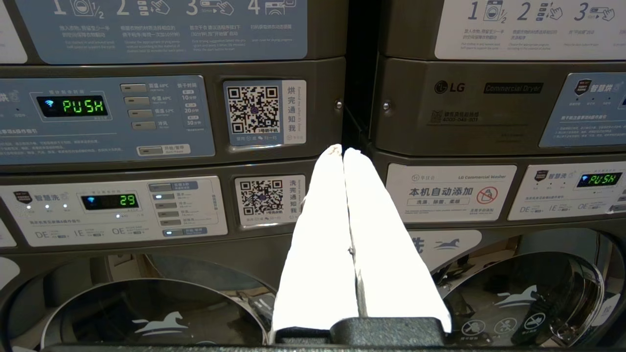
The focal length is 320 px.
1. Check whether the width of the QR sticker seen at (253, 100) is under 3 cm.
no
